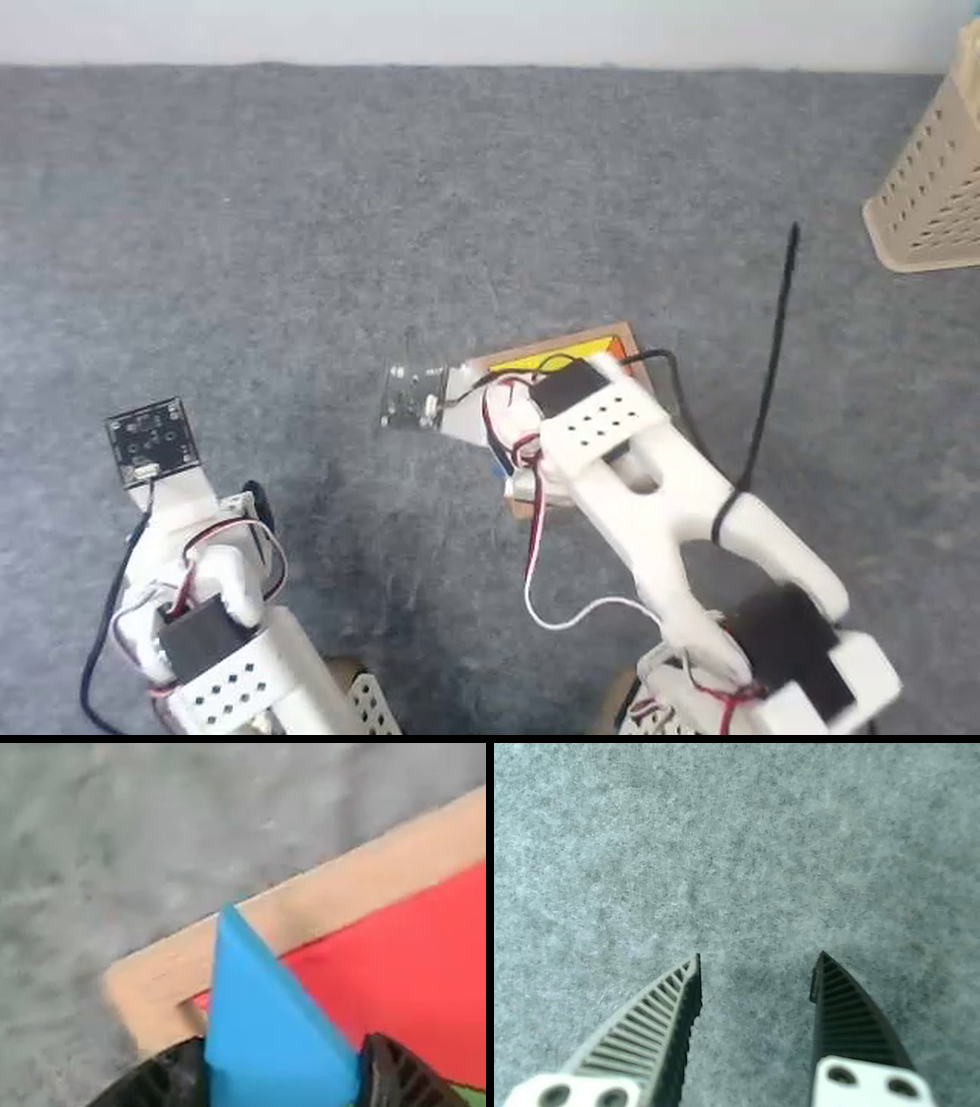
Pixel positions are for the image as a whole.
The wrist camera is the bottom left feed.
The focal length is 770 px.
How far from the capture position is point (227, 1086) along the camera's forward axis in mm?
124

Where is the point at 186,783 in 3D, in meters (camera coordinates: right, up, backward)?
(-0.010, 0.026, -0.146)

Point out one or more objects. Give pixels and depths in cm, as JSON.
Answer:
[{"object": "square wooden tray", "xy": [455, 835], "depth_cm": 14.7}, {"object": "light blue triangle", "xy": [265, 1043], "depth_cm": 12.1}]

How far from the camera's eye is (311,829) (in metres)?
0.15

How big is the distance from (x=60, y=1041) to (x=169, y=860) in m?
0.04

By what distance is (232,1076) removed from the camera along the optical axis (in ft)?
0.40

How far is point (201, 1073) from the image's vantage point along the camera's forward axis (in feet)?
0.39

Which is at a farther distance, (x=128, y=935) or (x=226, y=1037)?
(x=128, y=935)

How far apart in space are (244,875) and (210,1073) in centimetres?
4.4

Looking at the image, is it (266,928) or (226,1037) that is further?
(266,928)

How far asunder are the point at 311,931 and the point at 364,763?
3.4 centimetres

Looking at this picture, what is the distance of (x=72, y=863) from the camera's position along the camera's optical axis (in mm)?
149

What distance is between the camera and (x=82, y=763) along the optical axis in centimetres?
14.4

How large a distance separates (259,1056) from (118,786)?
0.06m

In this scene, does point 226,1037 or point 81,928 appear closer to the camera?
point 226,1037

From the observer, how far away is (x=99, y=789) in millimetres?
145

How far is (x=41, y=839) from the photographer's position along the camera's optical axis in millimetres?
147

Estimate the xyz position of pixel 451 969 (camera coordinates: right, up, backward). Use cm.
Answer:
(4.2, -0.9, -15.5)
